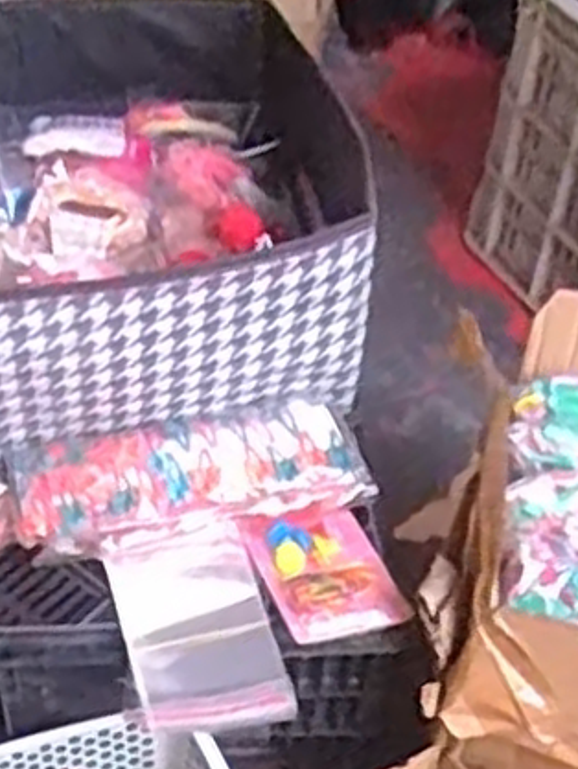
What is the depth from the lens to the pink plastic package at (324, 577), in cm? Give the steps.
Opposite edges: (240, 522), (409, 619)
True size across the view ≈ 12.6 cm
Size in pixels = √((409 - 240)² + (619 - 522)²) = 195 px
Focal length ≈ 1190 px
Distance = focal length · true size / size in pixels = 1190 · 12.6 / 195 = 76.9 cm
